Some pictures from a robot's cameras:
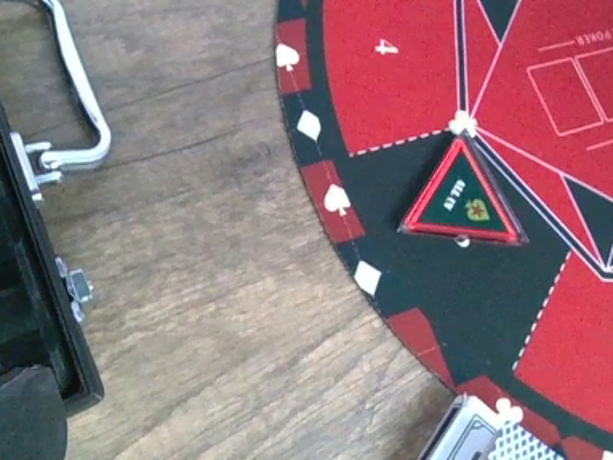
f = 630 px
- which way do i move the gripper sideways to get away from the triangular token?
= left
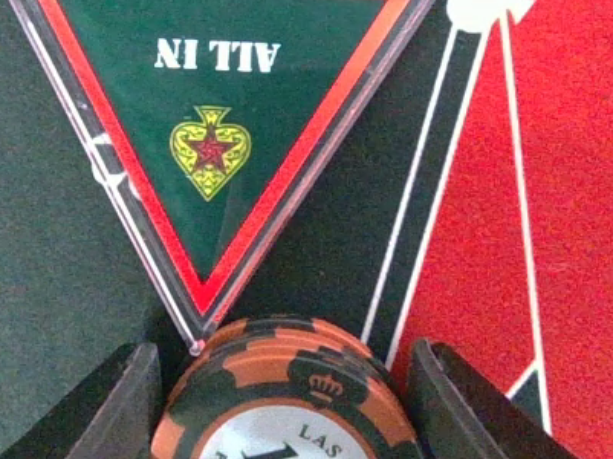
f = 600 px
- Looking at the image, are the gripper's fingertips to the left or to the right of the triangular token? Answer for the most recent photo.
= right
